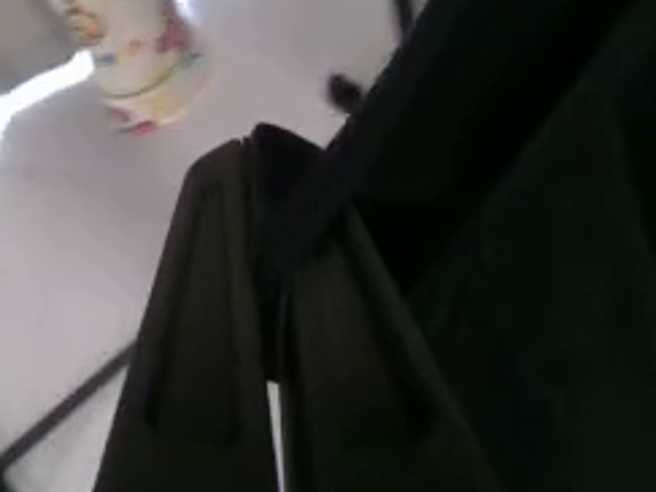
more distant: the point at (338,63) or the point at (58,371): the point at (338,63)
more distant: the point at (255,1) or the point at (63,350): the point at (255,1)
more distant: the point at (93,150) or the point at (125,28): the point at (93,150)
